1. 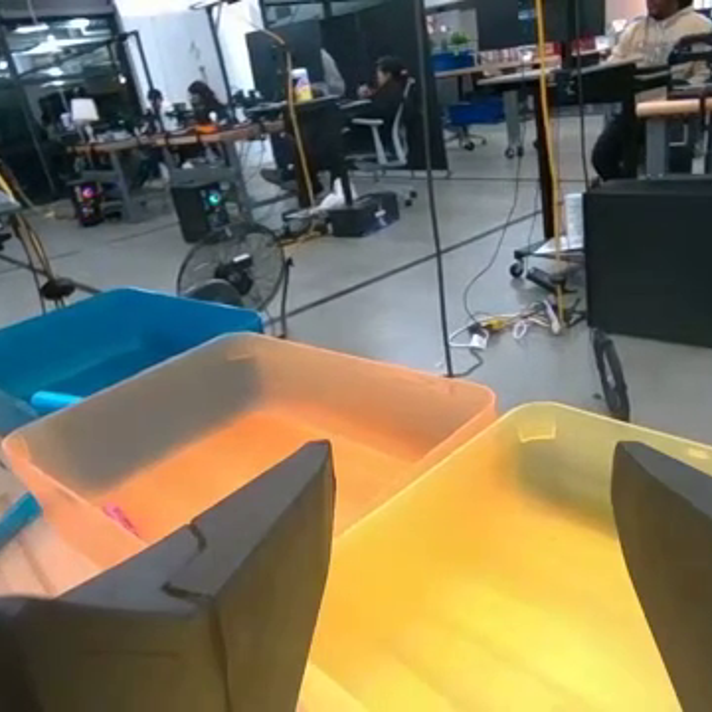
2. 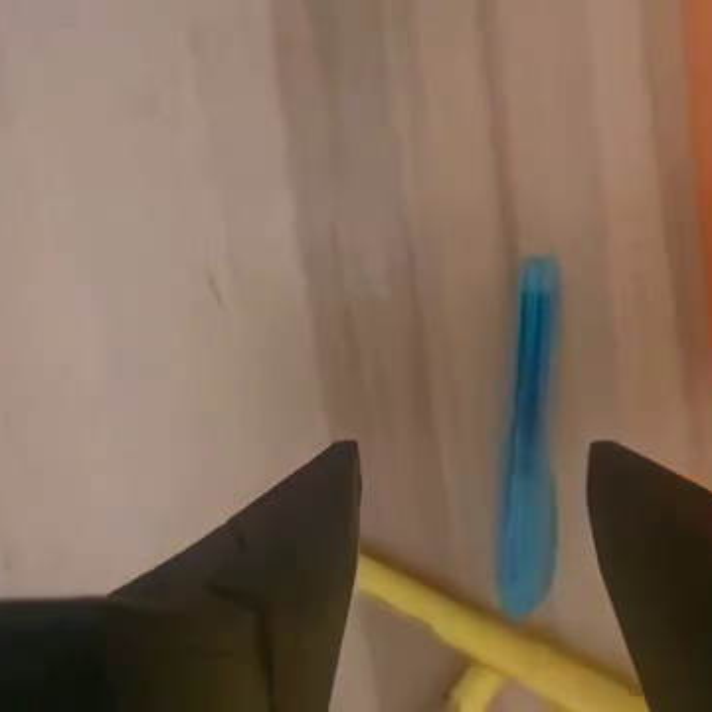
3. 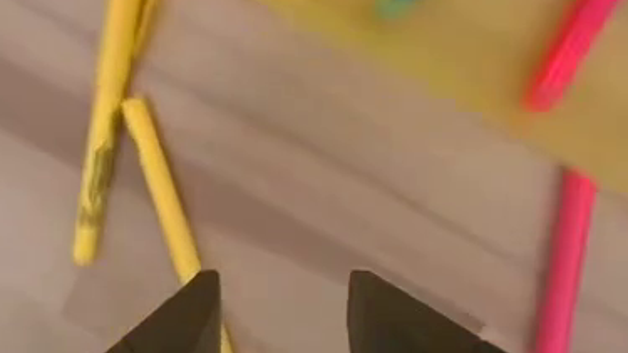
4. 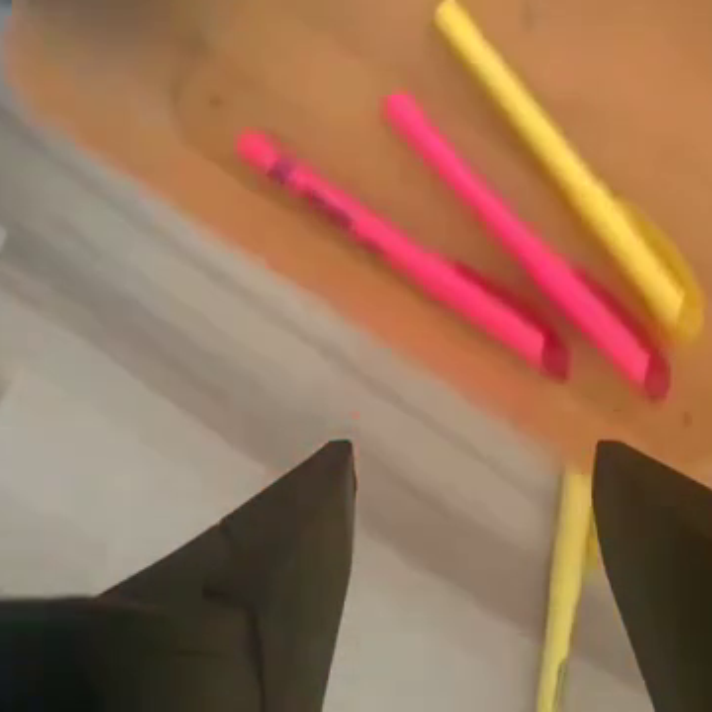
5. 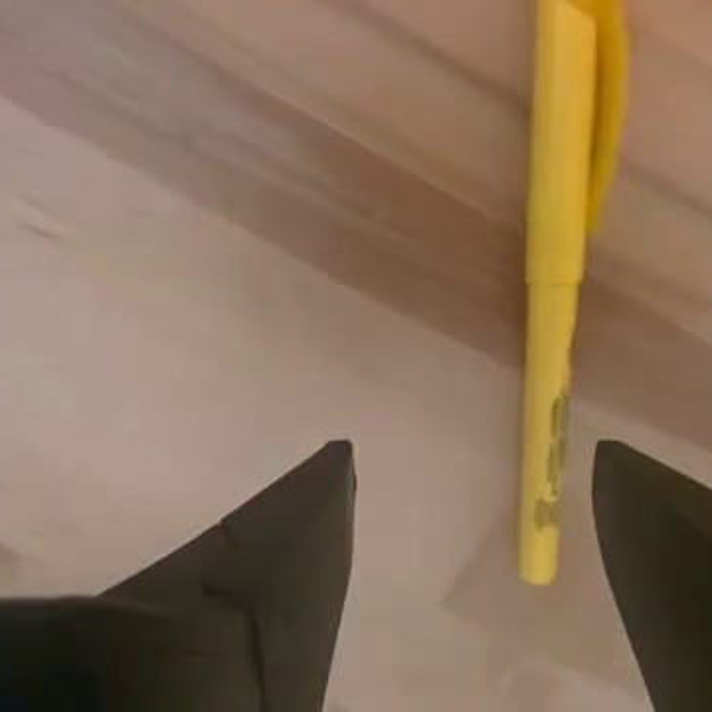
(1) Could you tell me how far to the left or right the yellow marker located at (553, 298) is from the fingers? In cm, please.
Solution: Right: 1.9 centimetres.
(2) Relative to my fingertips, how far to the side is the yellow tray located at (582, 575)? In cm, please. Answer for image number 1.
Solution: Right: 7.0 centimetres.
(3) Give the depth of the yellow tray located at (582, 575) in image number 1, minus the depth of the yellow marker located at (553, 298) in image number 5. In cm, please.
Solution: 17.5 centimetres.
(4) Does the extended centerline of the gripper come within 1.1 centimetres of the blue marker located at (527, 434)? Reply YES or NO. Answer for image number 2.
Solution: NO.
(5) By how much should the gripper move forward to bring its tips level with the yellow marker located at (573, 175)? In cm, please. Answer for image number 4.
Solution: 12.5 centimetres.
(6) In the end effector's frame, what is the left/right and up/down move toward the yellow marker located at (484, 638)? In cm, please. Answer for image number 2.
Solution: Right: 0.7 centimetres, then down: 7.2 centimetres.
